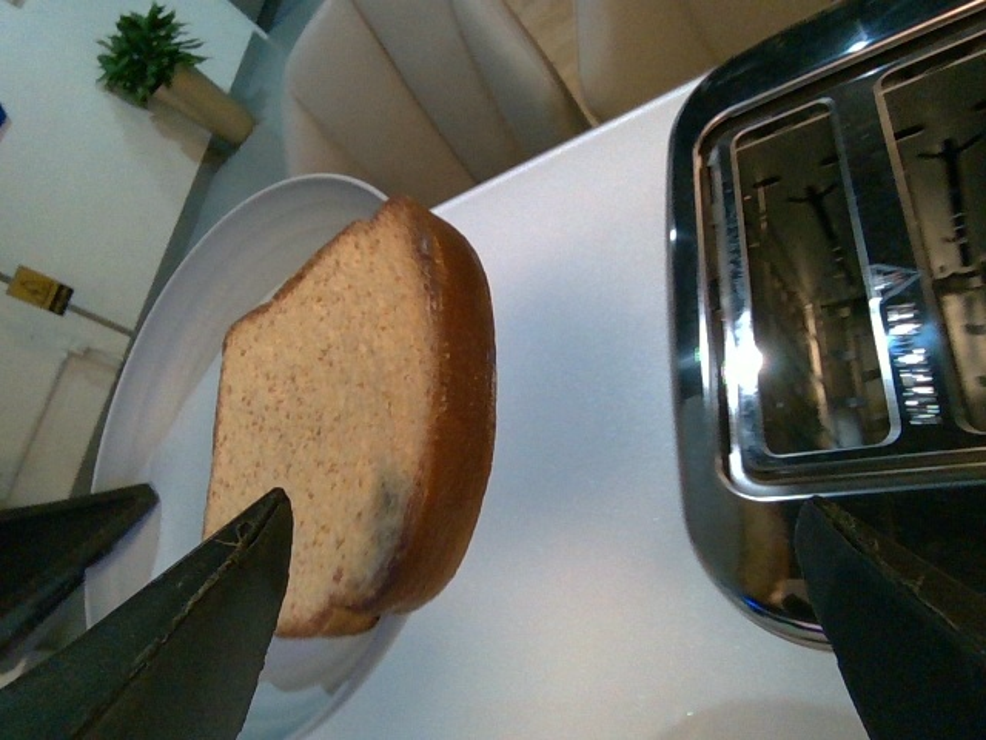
Input: How far forward along the tool axis does the bread sit relative to the gripper's fingertips? (in cm)
Output: 5.5cm.
Input: how far in front of the tool tip is the plate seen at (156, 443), along the approach
(in cm)
Output: 14.8cm.
Input: left/right distance from the fingertips to the bread
(in cm)
Output: Left 4.1cm.
